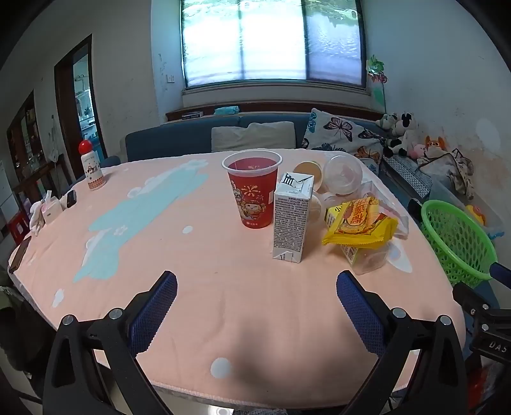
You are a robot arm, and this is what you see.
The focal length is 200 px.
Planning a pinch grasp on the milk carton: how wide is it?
1.6 inches.
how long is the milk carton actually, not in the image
4.8 inches.
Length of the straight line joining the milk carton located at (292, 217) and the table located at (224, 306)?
5.3 inches.
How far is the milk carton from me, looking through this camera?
8.9 inches.
